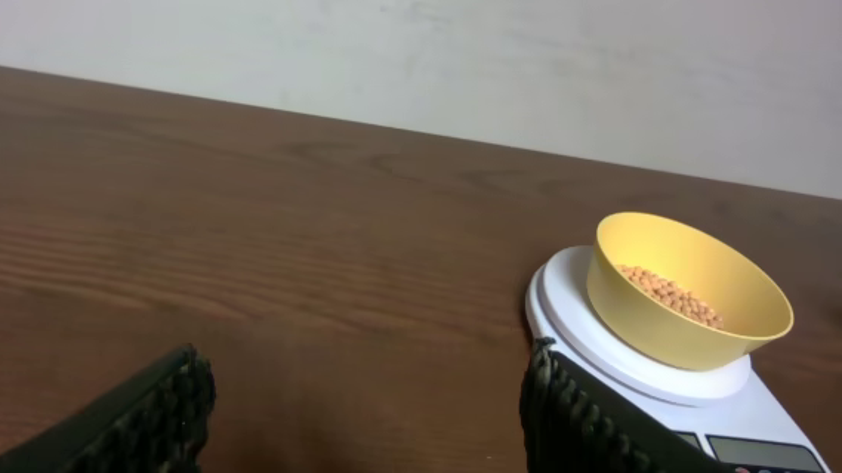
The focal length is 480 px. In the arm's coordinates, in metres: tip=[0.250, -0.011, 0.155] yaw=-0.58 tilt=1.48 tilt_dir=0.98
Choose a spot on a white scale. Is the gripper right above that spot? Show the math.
White scale: pixel (715, 405)
Going straight down, the gripper lands: below the picture
Error right in the picture ≈ 0.240 m
Error up in the picture ≈ 0.125 m
Picture right, in the arm's axes = (cos(yaw), sin(yaw)) = (cos(-0.58), sin(-0.58)) = (0.836, -0.548)
Picture up, in the arm's axes = (-sin(yaw), cos(yaw)) = (0.548, 0.836)
Move = error right × picture right + error up × picture up = 0.240 × (0.836, -0.548) + 0.125 × (0.548, 0.836) = (0.269, -0.027) m
New position = tip + move = (0.250, -0.011) + (0.269, -0.027) = (0.519, -0.038) m
Distance to move = √(0.269² + (-0.027)²) = 0.270 m
Lined up (within 0.02 m)? 0.270 ≥ 0.02, so no
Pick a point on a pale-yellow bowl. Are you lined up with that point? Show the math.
Pale-yellow bowl: pixel (645, 241)
Going straight down, the gripper lands: below the picture
Error right in the picture ≈ 0.223 m
Error up in the picture ≈ 0.230 m
Picture right, in the arm's axes = (cos(yaw), sin(yaw)) = (cos(-0.58), sin(-0.58)) = (0.836, -0.548)
Picture up, in the arm's axes = (-sin(yaw), cos(yaw)) = (0.548, 0.836)
Move = error right × picture right + error up × picture up = 0.223 × (0.836, -0.548) + 0.230 × (0.548, 0.836) = (0.312, 0.070) m
New position = tip + move = (0.250, -0.011) + (0.312, 0.070) = (0.562, 0.059) m
Distance to move = √(0.312² + 0.070²) = 0.320 m
Lined up (within 0.02 m)? 0.320 ≥ 0.02, so no
